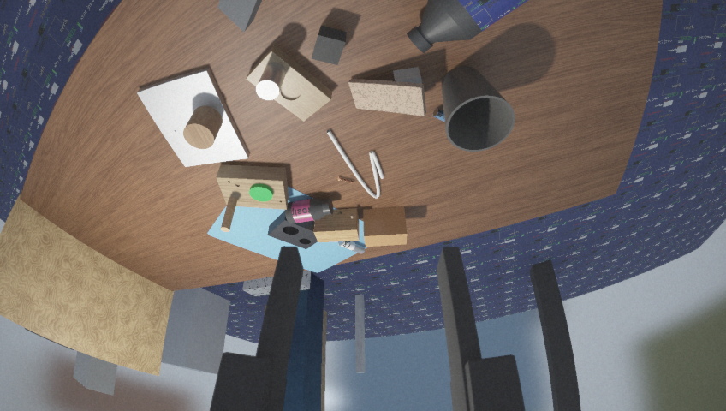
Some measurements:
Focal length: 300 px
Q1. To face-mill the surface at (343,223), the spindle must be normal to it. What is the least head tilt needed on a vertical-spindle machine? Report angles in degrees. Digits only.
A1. 90

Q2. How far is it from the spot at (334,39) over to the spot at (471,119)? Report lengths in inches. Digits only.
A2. 8.3

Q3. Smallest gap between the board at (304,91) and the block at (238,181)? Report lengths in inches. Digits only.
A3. 5.0

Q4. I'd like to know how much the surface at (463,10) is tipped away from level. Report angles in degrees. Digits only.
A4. 18

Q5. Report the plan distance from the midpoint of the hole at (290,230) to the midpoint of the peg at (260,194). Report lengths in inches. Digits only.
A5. 5.8

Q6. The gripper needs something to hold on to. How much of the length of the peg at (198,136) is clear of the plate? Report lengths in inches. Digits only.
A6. 1.6

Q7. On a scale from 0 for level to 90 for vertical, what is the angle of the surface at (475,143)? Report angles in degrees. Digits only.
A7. 81

